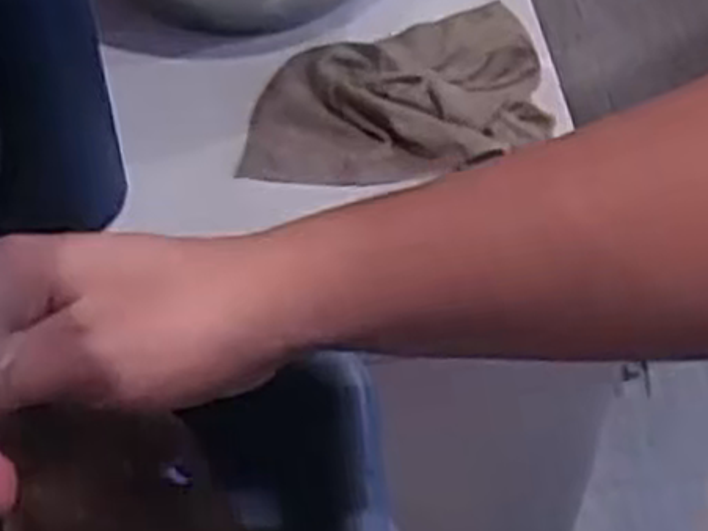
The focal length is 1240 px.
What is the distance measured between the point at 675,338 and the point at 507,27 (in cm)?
45.4

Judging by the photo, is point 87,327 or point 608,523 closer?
point 87,327

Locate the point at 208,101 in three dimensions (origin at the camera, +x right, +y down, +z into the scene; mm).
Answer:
(-104, -118, 884)

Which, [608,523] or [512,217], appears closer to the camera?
[512,217]

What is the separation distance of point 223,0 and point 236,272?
47.1 centimetres

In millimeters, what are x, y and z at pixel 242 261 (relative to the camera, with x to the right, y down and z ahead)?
(-39, -2, 434)

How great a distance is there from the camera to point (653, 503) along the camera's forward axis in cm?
139.6

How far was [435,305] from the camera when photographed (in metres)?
0.44

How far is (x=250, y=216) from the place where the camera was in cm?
79.8

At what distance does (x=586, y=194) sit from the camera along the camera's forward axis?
1.410ft

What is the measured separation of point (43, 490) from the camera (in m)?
0.45

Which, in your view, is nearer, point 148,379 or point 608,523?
point 148,379

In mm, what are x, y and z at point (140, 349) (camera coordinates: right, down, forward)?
(-71, 28, 417)

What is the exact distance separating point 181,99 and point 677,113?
0.51m

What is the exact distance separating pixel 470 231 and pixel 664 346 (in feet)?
0.29

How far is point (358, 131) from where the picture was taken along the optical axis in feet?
2.65

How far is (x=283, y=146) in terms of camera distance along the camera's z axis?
2.609 feet

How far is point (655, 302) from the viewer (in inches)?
17.26

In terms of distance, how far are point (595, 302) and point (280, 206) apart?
0.39 metres

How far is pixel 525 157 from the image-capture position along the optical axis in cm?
44.0

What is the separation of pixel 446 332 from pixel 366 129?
385mm
